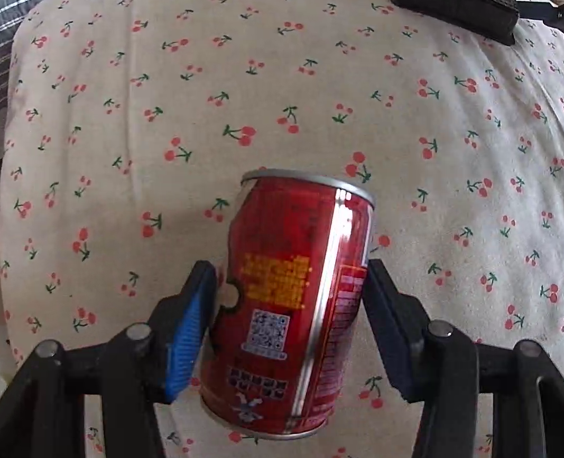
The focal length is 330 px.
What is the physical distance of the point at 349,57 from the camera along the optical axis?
0.183 meters

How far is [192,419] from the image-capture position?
0.136 meters

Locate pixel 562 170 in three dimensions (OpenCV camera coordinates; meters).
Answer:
(0.201, -0.033, 0.165)

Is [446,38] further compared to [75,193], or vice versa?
[446,38]

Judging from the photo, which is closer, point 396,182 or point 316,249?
point 316,249

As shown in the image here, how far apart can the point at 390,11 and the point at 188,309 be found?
0.240 m

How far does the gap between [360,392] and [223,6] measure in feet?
0.844

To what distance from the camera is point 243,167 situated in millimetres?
165

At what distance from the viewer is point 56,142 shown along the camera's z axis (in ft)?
0.563

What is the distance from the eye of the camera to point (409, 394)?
0.225 ft

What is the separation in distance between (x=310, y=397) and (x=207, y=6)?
9.58 inches

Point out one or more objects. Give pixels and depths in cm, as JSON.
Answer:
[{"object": "red drink can", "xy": [291, 307], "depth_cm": 9.1}, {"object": "cherry-print tablecloth", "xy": [354, 91], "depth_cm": 17.7}]

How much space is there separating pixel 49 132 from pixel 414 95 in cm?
24.5

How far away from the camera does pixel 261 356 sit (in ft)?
0.296

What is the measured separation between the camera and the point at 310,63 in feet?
0.594

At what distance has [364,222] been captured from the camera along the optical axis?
0.101 meters

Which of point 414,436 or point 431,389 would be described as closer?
point 431,389

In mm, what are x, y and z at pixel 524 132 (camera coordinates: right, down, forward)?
(171, -61, 173)
